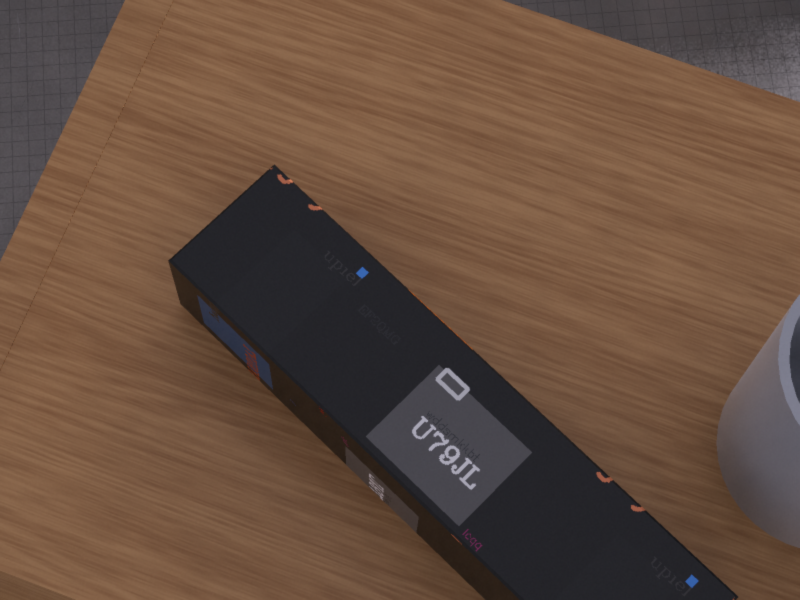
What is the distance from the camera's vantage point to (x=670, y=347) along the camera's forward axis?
22.76 inches

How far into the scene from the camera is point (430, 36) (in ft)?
2.009

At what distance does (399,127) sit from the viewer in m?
0.601

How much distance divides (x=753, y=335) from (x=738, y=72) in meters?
0.606

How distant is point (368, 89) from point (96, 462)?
0.501 feet

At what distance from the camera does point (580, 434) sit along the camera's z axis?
568mm

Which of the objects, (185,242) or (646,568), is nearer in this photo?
(646,568)

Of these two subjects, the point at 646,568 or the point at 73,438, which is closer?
the point at 646,568

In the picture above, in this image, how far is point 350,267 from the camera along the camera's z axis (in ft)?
1.773

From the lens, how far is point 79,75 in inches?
45.09

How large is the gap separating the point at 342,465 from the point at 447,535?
5.5 centimetres

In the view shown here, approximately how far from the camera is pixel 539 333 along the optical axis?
0.579 metres

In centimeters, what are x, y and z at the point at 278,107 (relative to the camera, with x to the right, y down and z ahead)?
(-4.0, -6.4, 60.2)

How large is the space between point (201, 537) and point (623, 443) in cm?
13.4

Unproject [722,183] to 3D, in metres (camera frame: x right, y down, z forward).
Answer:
(0.106, -0.038, 0.597)

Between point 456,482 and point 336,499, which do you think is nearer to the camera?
point 456,482

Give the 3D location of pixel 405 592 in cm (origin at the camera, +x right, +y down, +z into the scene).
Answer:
(0.2, 8.9, 55.1)

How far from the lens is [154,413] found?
56.7 centimetres

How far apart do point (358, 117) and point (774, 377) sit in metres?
0.180

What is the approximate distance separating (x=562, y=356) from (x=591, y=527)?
7.6 cm

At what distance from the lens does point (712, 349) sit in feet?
1.897
